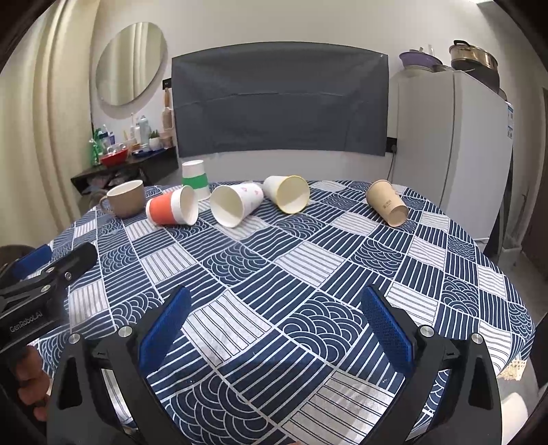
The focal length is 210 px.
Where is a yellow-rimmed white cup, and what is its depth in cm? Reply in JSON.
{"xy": [288, 192], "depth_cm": 40.2}
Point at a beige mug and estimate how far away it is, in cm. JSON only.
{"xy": [126, 199], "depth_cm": 38.6}
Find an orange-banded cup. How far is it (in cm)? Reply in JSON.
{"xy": [172, 211], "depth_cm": 34.1}
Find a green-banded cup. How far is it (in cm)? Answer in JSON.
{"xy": [195, 179], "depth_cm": 46.0}
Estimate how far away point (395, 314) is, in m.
0.078
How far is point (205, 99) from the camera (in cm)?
91.2
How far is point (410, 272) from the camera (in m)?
0.251
